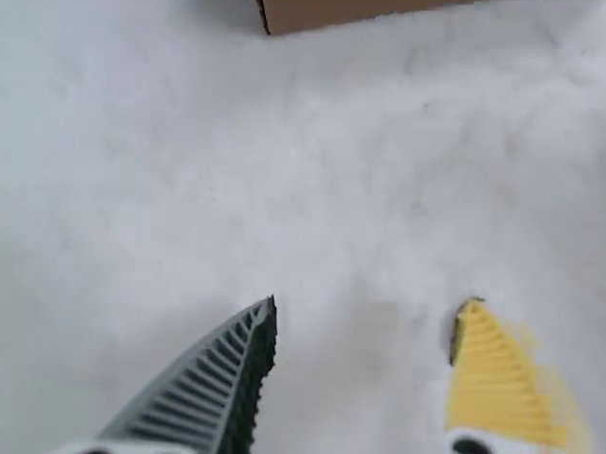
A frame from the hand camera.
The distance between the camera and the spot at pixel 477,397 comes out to 8.6 cm.
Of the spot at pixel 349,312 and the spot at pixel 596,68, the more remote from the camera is the spot at pixel 596,68.
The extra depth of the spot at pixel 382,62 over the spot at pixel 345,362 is 3.5 cm.
